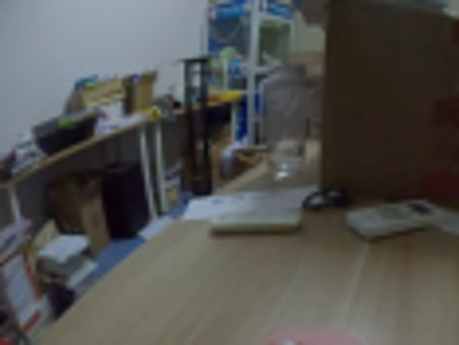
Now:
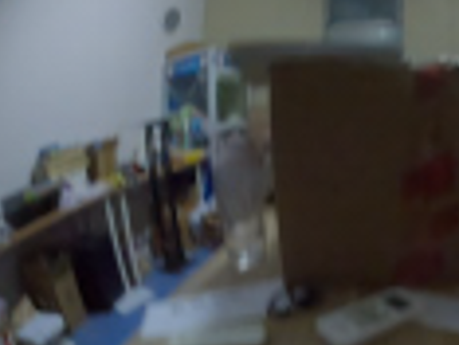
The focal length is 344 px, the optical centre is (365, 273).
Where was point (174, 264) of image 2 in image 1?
[204, 193]
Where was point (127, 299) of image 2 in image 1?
[152, 227]
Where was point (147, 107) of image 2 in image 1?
[186, 47]
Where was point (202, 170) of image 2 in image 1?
[237, 109]
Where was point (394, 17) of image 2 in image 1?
out of view
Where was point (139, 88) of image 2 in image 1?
[180, 28]
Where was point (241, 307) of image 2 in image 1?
[278, 203]
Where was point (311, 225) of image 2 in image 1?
[351, 137]
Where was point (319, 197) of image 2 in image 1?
[361, 113]
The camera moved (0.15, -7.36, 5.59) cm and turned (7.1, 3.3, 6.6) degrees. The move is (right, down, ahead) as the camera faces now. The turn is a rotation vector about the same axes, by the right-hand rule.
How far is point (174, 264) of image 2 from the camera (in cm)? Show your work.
Match in image 1: (204, 193)
Lens distortion: too large to triangulate
Depth by eye ~ 221.3 cm
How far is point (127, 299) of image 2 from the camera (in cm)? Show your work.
Match in image 1: (152, 227)
Lens distortion: too large to triangulate
Depth by eye ~ 184.3 cm
